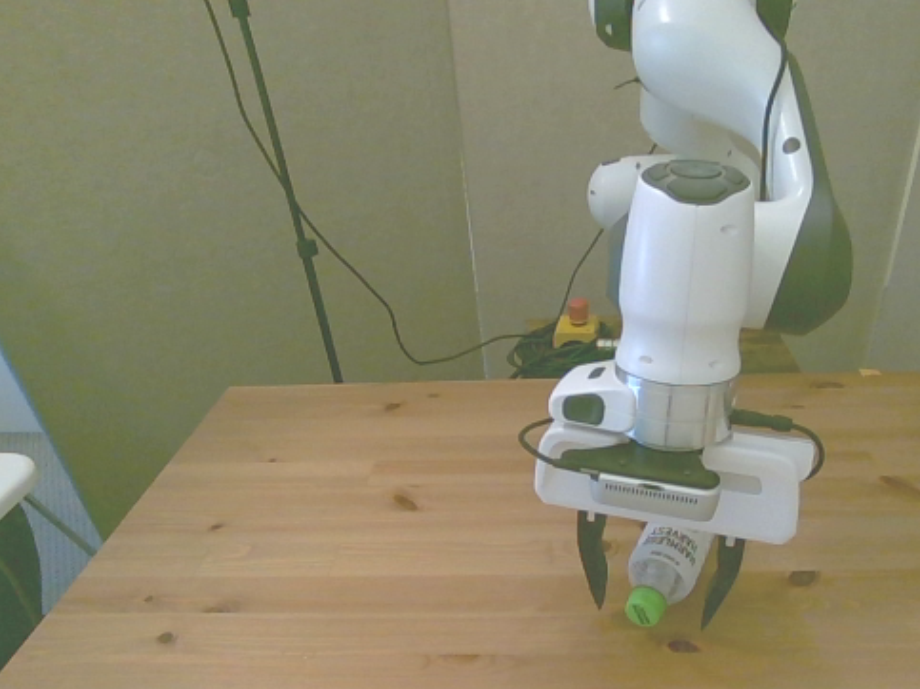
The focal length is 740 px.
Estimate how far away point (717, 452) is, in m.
0.52
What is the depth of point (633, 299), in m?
0.48
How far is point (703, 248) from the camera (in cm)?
44.8
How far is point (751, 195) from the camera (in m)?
0.47
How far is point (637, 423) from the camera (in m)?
0.51
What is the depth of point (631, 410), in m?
0.51
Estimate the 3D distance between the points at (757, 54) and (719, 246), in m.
0.25
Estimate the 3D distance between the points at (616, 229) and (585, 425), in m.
0.14
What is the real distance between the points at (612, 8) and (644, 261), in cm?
43.6
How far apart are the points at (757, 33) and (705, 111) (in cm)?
7.0
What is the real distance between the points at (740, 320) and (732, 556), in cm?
18.4
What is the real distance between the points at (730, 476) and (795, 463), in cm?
4.6
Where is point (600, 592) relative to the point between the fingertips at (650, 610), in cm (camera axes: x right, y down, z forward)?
-4.1, -1.5, -0.5
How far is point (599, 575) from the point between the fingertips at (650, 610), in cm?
5.4
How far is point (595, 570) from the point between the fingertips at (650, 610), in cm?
6.0
